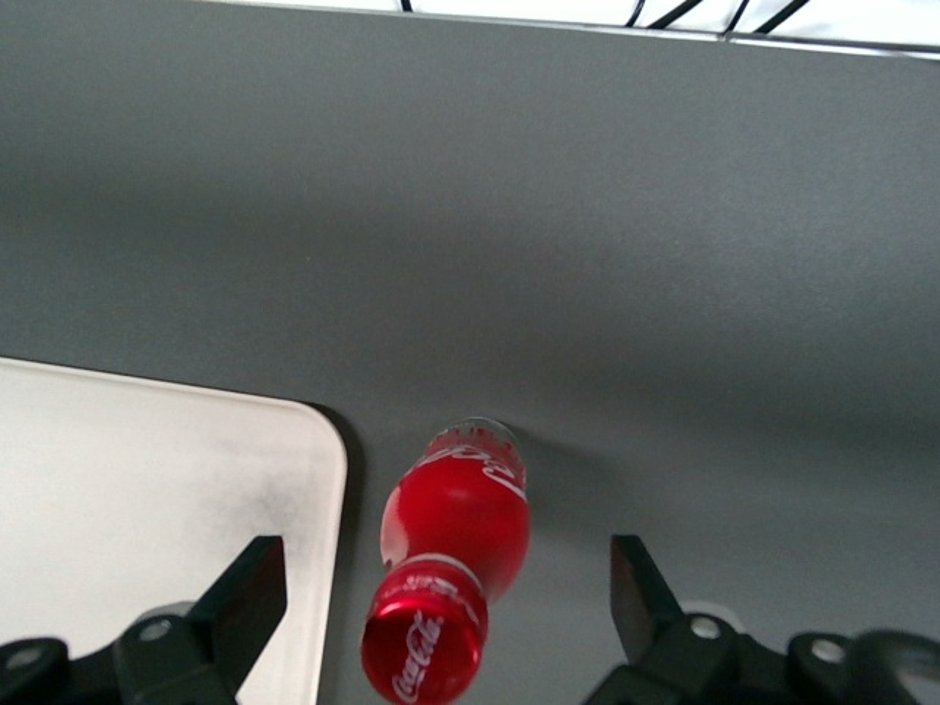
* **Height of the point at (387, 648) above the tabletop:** 181 millimetres
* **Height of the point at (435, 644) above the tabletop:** 182 millimetres
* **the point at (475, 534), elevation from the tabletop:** 141 millimetres
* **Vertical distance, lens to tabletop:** 303 millimetres
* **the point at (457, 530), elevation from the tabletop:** 143 millimetres
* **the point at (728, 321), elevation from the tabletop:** 0 millimetres
